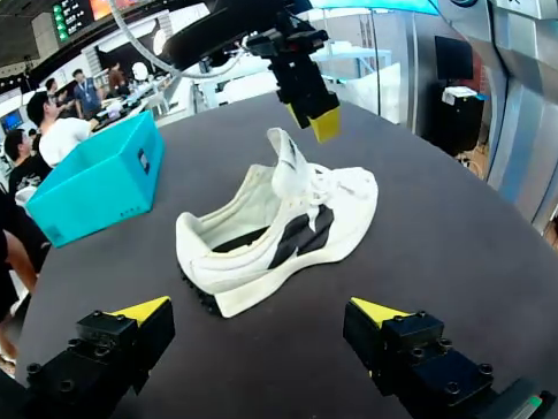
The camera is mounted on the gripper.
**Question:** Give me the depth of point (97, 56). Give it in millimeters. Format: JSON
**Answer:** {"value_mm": 4401}

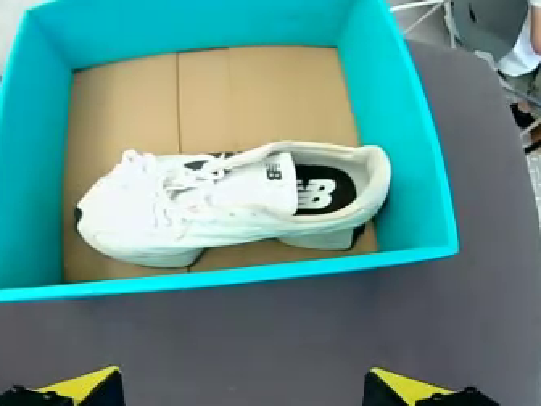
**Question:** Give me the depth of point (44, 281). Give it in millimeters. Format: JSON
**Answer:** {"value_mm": 273}

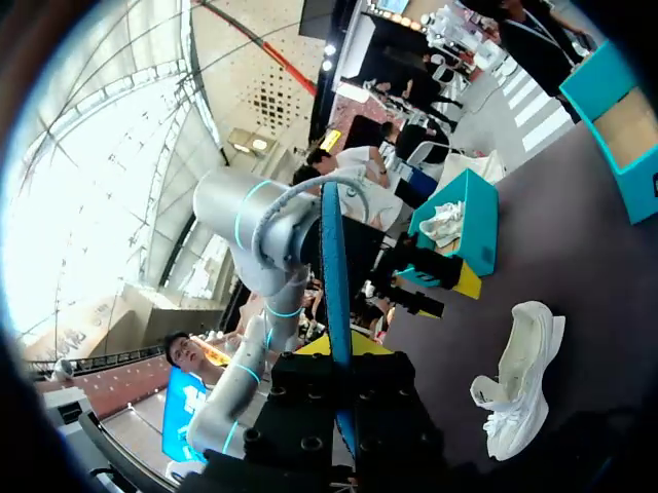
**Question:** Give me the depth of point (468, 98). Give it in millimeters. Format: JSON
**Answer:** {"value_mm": 2775}

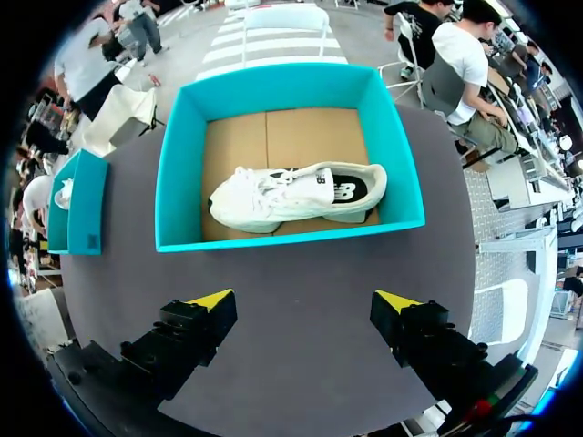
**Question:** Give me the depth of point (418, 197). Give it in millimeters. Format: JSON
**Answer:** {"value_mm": 230}

